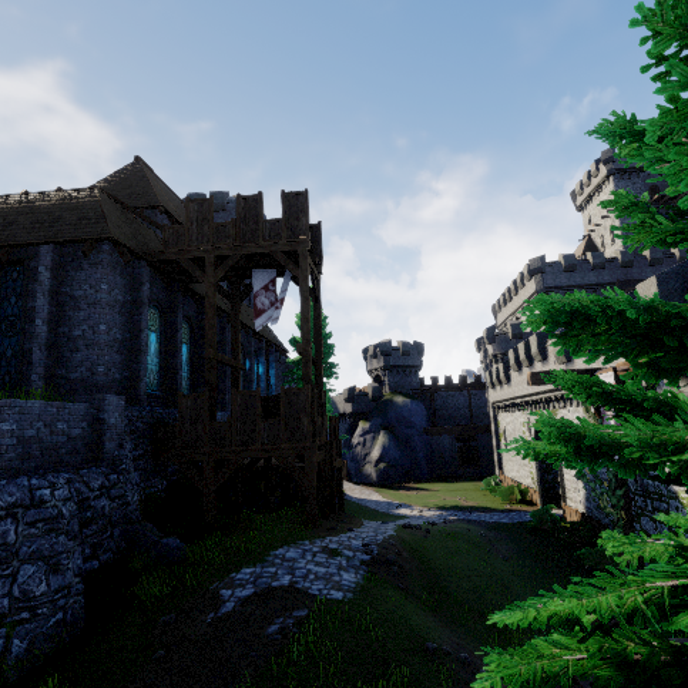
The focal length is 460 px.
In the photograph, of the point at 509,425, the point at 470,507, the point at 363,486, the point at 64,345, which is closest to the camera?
the point at 64,345

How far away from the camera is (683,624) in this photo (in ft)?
7.30

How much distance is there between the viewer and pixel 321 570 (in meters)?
12.4

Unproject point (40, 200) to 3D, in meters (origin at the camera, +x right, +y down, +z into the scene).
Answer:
(-12.23, -5.83, 19.29)

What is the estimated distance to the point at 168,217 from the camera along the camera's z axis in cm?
2852

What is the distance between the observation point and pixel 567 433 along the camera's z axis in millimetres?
2405

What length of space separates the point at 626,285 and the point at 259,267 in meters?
42.8

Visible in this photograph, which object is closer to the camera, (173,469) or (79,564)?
(79,564)

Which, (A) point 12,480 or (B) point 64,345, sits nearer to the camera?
(A) point 12,480

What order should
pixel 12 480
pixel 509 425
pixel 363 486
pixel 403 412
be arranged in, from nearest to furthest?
pixel 12 480, pixel 509 425, pixel 363 486, pixel 403 412

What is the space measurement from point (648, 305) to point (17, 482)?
43.5ft

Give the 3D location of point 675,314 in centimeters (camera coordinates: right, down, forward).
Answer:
(197, -18, 259)

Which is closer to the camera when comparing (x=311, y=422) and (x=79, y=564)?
(x=79, y=564)

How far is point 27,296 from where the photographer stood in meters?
17.1

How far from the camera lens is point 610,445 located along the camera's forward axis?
7.87 ft

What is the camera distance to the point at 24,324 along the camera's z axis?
1688cm

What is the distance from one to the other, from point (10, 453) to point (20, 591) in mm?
3208

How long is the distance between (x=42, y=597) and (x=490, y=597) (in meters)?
12.9

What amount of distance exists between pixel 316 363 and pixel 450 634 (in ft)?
39.2

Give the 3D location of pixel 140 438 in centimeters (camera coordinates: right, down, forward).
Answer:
(-742, 348, 1718)

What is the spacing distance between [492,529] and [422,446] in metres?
26.8

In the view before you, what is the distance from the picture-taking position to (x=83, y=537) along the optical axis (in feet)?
40.7

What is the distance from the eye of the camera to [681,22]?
191 cm
